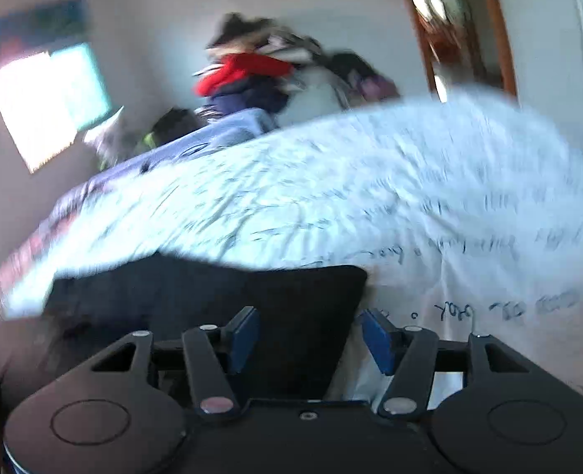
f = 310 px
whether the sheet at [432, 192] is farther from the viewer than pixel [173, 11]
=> Nope.
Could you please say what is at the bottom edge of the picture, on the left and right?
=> Those are the black fingers of the gripper.
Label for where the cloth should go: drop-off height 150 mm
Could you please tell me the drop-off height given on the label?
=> The label gives a drop-off height of 150 mm.
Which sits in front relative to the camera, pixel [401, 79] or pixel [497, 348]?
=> Pixel [497, 348].
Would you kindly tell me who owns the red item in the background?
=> Sorry, the photo can't show that.
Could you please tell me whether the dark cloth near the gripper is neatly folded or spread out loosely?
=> Spread out loosely
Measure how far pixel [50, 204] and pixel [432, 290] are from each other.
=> 8.5 ft.
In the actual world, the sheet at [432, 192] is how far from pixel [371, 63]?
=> 7.4 ft.
